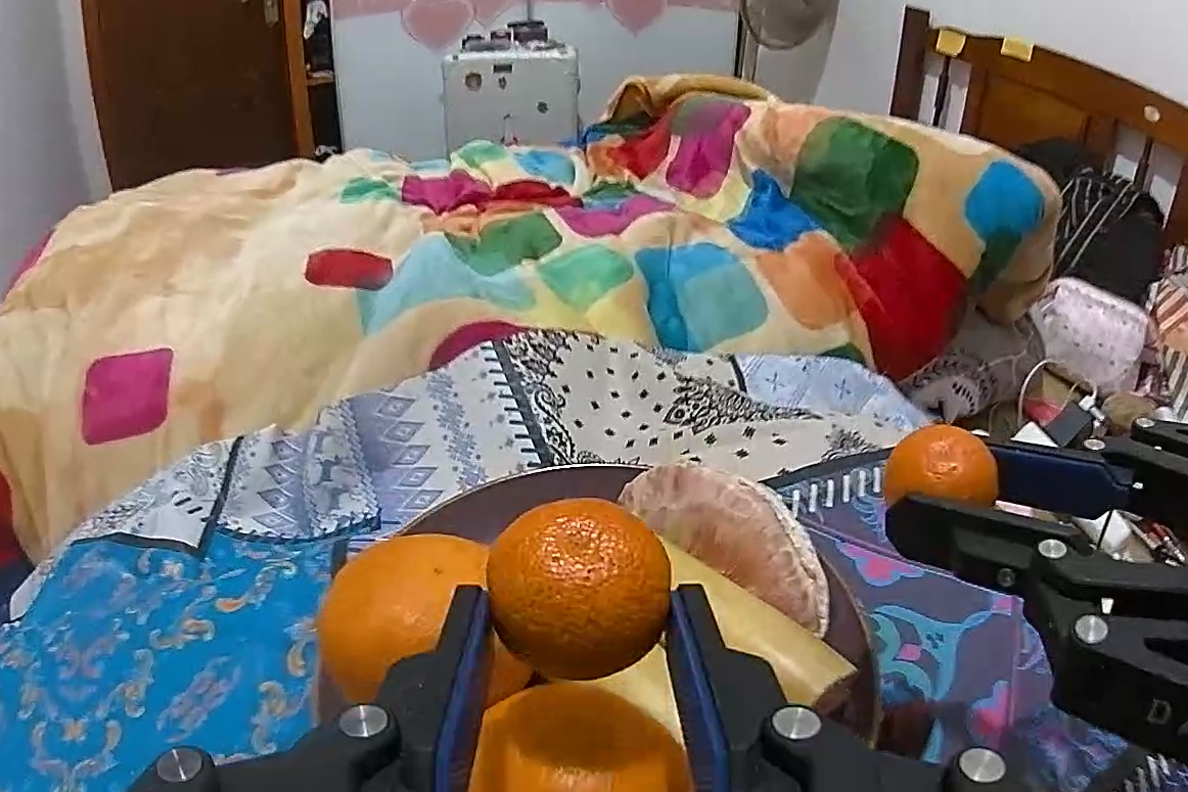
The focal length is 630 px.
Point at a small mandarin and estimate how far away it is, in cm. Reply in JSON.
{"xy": [579, 589], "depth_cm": 11.0}
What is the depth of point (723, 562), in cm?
23.0
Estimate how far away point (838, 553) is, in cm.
26.4
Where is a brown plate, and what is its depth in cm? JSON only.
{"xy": [857, 707], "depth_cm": 18.4}
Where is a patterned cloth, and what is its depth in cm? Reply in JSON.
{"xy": [101, 686], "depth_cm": 19.5}
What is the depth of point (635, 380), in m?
0.43
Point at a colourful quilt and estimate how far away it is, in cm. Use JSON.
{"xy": [582, 257], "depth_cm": 57.2}
